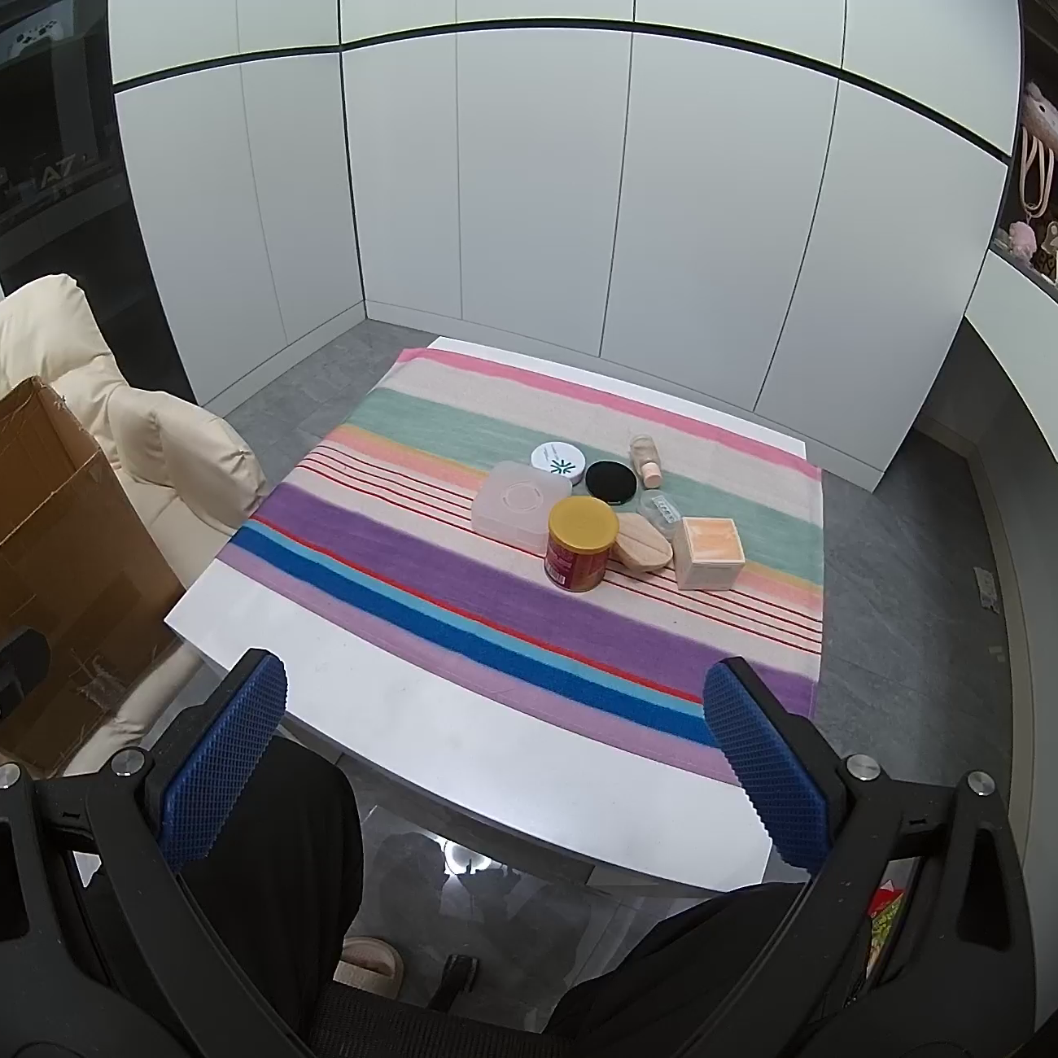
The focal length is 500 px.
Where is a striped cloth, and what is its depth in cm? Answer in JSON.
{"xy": [365, 534], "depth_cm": 46.4}
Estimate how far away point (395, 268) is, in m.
1.523
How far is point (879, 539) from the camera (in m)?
1.049
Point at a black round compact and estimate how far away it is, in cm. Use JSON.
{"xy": [609, 479], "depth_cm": 50.4}
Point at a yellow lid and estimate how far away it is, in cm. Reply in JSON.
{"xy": [586, 526], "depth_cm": 39.3}
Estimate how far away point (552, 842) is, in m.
0.285
